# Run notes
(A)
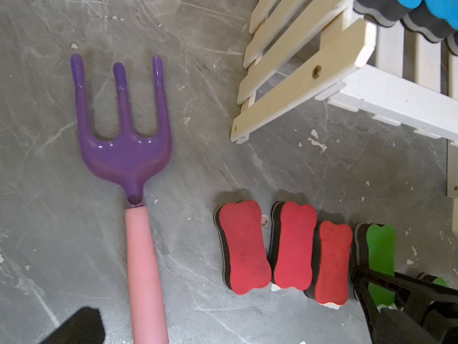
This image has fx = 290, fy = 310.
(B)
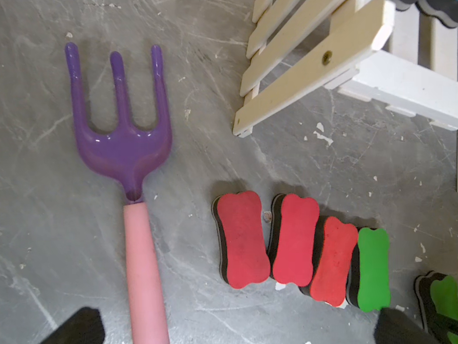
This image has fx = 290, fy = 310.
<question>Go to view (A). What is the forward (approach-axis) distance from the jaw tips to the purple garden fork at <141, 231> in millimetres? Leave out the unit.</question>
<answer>116</answer>
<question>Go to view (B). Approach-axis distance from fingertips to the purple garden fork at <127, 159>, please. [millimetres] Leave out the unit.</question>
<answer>140</answer>
